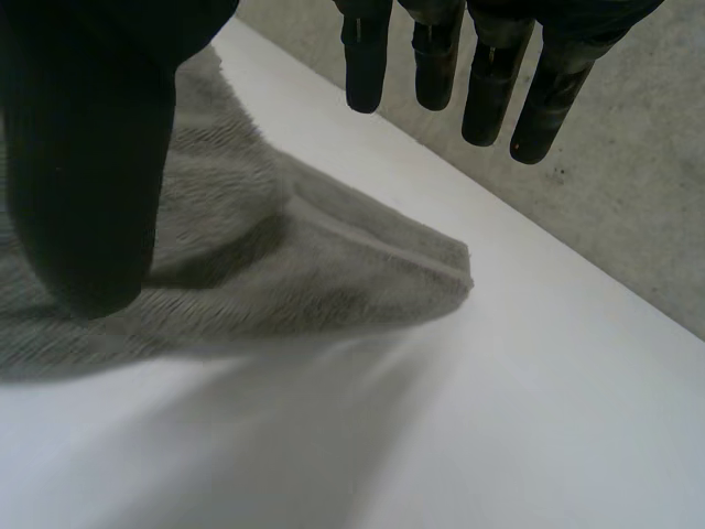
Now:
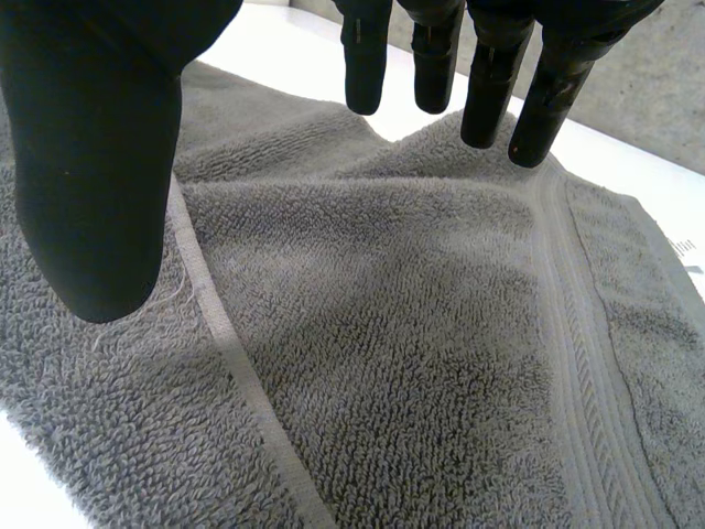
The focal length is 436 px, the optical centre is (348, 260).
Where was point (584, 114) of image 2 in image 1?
[459, 159]
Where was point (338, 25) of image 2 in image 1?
[243, 25]
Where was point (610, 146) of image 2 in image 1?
[476, 193]
